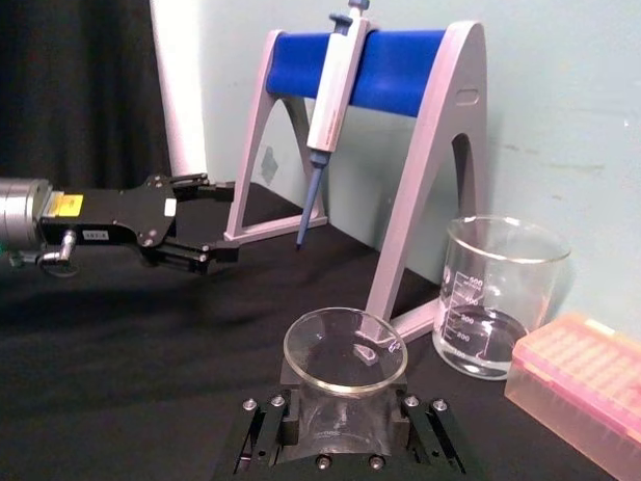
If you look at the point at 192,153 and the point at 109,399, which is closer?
the point at 109,399

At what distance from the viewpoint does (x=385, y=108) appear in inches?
13.93

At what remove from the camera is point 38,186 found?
311 millimetres

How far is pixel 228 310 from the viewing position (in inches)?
16.68

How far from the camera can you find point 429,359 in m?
0.366

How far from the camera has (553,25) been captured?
12.85 inches

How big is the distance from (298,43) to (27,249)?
337 millimetres

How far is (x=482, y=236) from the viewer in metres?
0.375

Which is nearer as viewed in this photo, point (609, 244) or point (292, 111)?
point (609, 244)

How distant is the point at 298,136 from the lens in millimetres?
580

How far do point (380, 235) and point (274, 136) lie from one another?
1.036ft

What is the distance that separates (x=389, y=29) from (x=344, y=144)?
16.5 cm

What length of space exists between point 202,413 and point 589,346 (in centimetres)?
29.7

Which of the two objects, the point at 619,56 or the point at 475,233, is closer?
the point at 619,56

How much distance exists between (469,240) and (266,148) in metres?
0.515

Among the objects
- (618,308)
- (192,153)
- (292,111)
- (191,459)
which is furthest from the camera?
(192,153)

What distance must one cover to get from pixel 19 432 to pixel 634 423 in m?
0.406

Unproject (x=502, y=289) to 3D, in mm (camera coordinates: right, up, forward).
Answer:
(139, -37, 311)

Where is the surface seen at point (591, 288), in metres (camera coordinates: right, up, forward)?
(0.232, -0.041, 0.346)

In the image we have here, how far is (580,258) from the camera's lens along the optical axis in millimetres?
349

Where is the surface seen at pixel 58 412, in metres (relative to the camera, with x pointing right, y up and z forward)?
(-0.192, -0.127, 0.299)

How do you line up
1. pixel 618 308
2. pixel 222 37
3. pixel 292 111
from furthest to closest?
1. pixel 222 37
2. pixel 292 111
3. pixel 618 308

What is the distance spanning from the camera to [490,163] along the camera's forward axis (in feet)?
1.312
